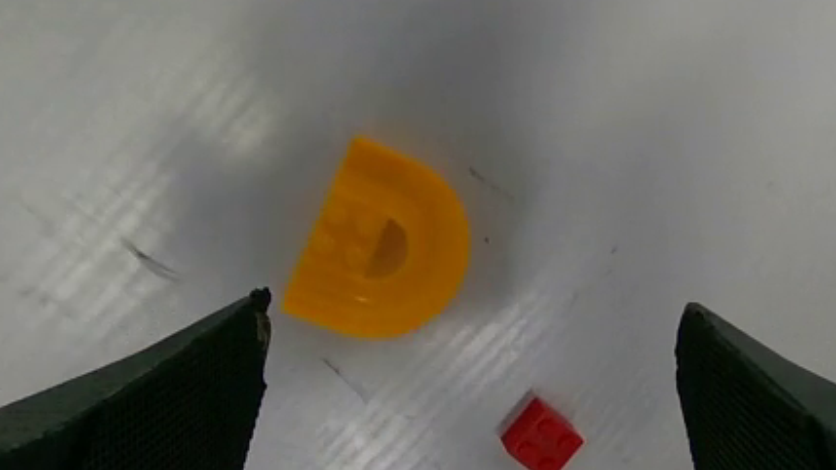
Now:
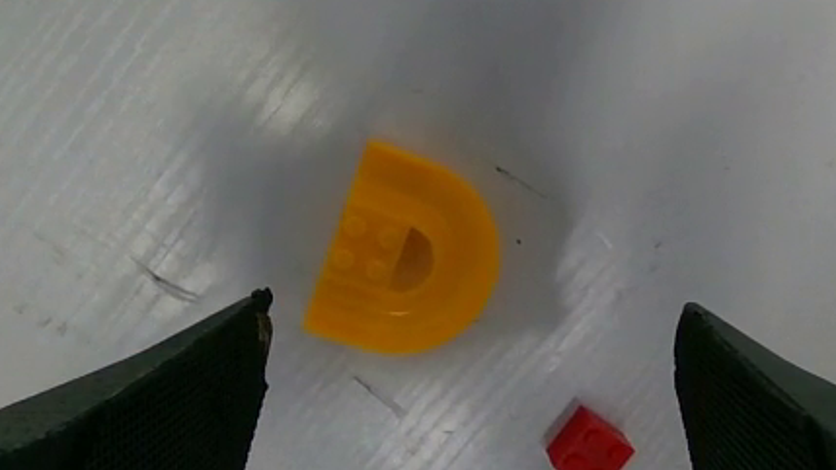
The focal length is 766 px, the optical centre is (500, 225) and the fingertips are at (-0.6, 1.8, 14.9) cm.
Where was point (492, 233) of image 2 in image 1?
[462, 229]
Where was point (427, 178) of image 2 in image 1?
[407, 174]
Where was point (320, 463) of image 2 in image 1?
[286, 442]
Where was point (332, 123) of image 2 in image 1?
[311, 120]
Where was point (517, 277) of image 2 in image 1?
[482, 273]
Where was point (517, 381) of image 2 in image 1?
[477, 371]
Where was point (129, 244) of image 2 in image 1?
[117, 221]
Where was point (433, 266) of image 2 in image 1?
[407, 256]
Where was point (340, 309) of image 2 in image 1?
[317, 292]
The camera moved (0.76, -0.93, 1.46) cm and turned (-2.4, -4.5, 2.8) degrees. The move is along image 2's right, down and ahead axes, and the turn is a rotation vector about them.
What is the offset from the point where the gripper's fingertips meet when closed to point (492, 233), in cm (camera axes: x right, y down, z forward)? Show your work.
In image 1: (462, 229)
Lens distortion: small
With the camera's turn undone = (462, 229) rotated by (2.4, 4.5, -2.8) degrees = (522, 197)
Parallax in y = 197 - 233 = -36 px
Pixels from centre = 197 - 225 = -28 px
Depth = (focal length * move down - pixels from centre * move ahead) / parallax = (766 * (-0.93) - (-28) * 1.46) / (-36) = (-712.38 - (-40.88)) / (-36) = -671.5 / (-36) = 18.7 cm
Right of the camera = (x - centre x) * depth / focal length = (492 - 500) * 18.7 / 766 = -0.2 cm
Down from the camera = (y - centre y) * depth / focal length = (233 - 225) * 18.7 / 766 = 0.2 cm
Offset = (right, down, depth) - fingertips = (-0.2, 0.2, 18.7) - (-0.6, 1.8, 14.9) = (0.4, -1.6, 3.8) cm
If I closed now, would that point be between the fingertips? no
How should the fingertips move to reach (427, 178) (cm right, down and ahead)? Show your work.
In image 1: (407, 174)
Lens distortion: small
With the camera's turn undone = (407, 174) rotated by (2.4, 4.5, -2.8) degrees = (464, 145)
Parallax in x = 464 - 427 = 37 px
Pixels from centre = 464 - 500 = -36 px
Depth = (focal length * move right - pixels from centre * move ahead) / parallax = (766 * 0.76 - (-36) * 1.46) / 37 = (582.16 - (-52.56)) / 37 = 634.72 / 37 = 17.2 cm
Right of the camera = (x - centre x) * depth / focal length = (427 - 500) * 17.2 / 766 = -1.6 cm
Down from the camera = (y - centre y) * depth / focal length = (178 - 225) * 17.2 / 766 = -1.1 cm
Offset = (right, down, depth) - fingertips = (-1.6, -1.1, 17.2) - (-0.6, 1.8, 14.9) = (-1.0, -2.9, 2.3) cm
If I closed now, would that point be between the fingertips? no
